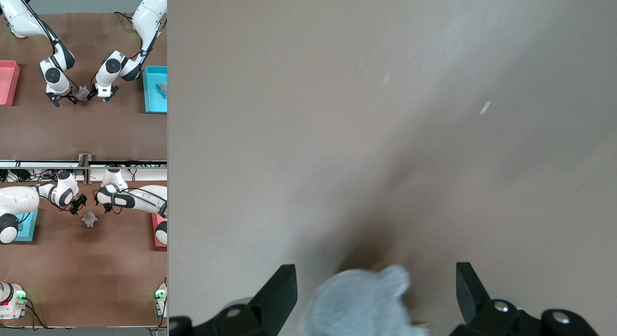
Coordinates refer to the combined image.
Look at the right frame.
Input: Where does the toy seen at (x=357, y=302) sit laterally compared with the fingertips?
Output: 1.7 cm to the left
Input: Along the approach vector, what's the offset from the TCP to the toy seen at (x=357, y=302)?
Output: 3.4 cm
